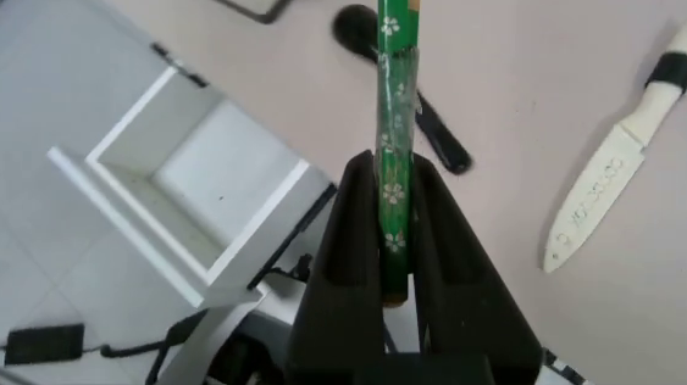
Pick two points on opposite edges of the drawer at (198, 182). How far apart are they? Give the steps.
True span ≈ 34.5 cm
Edges: (126, 113), (271, 252)
Span in pixels = √((271 − 126)² + (252 − 113)²) = 201 px
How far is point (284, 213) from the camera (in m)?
0.626
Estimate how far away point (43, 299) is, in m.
1.199
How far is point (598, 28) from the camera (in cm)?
30.6
